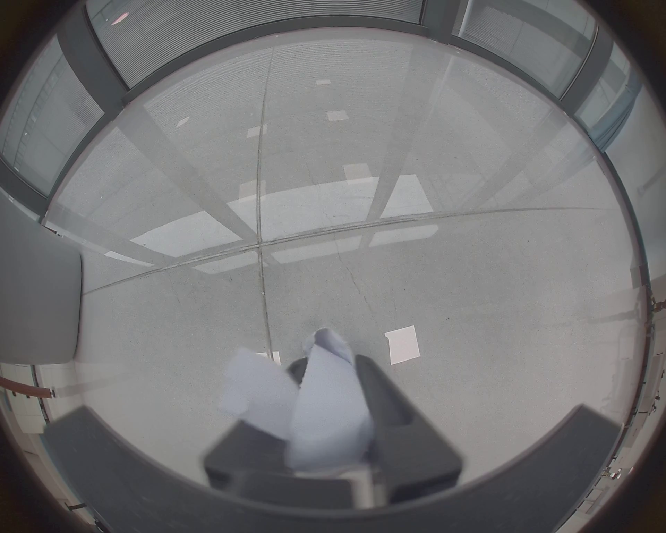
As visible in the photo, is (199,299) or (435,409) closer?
(435,409)

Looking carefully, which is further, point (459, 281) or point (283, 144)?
point (283, 144)

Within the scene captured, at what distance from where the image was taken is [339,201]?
118 millimetres

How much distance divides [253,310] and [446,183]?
0.169m

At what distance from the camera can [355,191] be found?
0.120 m

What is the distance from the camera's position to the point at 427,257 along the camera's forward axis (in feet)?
0.349

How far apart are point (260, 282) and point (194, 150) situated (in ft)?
0.581

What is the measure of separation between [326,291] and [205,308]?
0.273 ft

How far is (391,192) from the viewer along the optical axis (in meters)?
0.119

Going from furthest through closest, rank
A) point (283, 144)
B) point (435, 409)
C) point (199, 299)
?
point (283, 144) → point (199, 299) → point (435, 409)

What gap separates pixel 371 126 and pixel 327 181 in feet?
0.266

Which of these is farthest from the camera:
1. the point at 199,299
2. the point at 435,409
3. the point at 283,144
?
the point at 283,144

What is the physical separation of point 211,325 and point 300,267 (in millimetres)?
70

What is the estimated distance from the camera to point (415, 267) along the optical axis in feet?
0.345

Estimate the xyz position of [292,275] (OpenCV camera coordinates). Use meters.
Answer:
(-0.024, 0.006, 0.106)

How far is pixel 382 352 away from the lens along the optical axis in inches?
3.70

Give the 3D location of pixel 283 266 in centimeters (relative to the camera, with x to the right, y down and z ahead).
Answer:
(-3.0, 0.0, 10.8)

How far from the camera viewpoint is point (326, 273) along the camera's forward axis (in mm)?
106

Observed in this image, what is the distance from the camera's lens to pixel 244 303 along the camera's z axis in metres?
0.103

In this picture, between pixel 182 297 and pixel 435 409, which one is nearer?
pixel 435 409

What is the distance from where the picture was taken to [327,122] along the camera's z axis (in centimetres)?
14.1

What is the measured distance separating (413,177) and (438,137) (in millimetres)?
71

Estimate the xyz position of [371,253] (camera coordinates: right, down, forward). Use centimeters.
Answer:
(2.4, -0.8, 10.8)
